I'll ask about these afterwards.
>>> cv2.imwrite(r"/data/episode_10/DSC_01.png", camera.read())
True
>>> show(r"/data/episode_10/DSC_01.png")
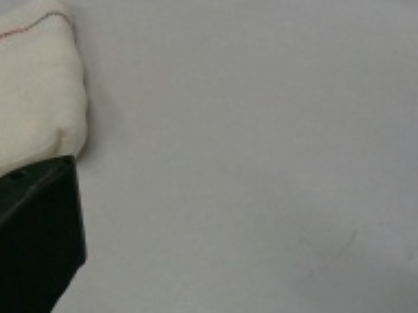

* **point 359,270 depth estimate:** 14.3 cm
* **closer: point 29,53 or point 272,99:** Point 272,99
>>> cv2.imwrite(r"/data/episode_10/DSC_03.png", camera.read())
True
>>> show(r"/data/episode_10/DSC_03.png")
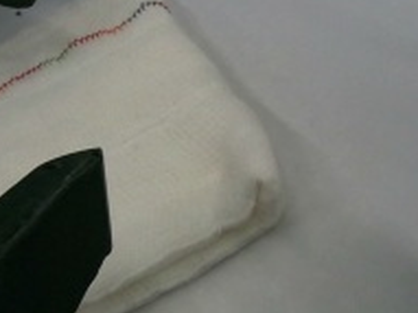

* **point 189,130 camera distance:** 15.8 cm
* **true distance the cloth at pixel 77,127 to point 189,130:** 4.1 cm
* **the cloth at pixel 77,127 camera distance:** 17.2 cm
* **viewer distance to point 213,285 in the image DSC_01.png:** 15.7 cm
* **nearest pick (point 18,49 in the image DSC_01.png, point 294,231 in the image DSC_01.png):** Point 294,231 in the image DSC_01.png
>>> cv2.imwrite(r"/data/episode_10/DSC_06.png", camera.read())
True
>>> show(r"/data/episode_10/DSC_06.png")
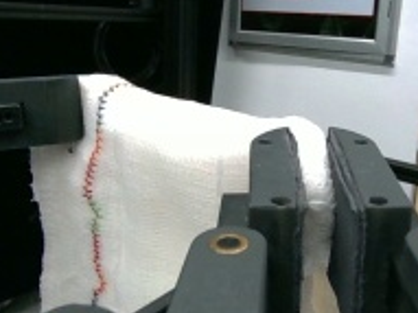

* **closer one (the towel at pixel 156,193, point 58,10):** The towel at pixel 156,193
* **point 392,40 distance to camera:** 130.7 cm
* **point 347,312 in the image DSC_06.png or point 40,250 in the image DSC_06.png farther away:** Point 40,250 in the image DSC_06.png
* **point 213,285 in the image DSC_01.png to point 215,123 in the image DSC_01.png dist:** 7.4 cm
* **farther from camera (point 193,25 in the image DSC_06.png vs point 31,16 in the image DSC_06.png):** Point 193,25 in the image DSC_06.png
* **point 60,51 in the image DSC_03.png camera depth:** 20.0 cm
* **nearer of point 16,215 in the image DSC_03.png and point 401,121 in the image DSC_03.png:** Point 16,215 in the image DSC_03.png
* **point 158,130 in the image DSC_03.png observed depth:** 16.1 cm
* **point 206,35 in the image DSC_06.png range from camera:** 154.1 cm
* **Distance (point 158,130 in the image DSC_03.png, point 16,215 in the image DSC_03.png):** 9.0 cm
